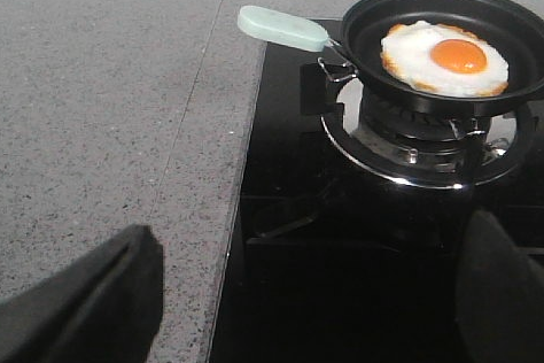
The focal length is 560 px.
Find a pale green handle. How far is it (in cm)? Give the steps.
Pixel: (267, 24)
Opposite edges: (237, 17), (330, 41)
Size in the image = √((330 - 237)² + (41 - 17)²) = 96 px
True size ≈ 6.5 cm
Distance from the camera = focal length · true size / size in the image = 560 · 6.5 / 96 = 37.9 cm
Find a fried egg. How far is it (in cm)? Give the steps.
Pixel: (441, 59)
Opposite edges: (382, 49), (507, 71)
Size in the image = √((507 - 382)² + (71 - 49)²) = 127 px
True size ≈ 9.5 cm
Distance from the camera = focal length · true size / size in the image = 560 · 9.5 / 127 = 41.9 cm
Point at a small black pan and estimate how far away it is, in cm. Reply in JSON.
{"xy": [499, 21], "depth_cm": 46.9}
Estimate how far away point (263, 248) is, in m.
0.378
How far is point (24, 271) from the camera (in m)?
0.362
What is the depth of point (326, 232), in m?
0.390
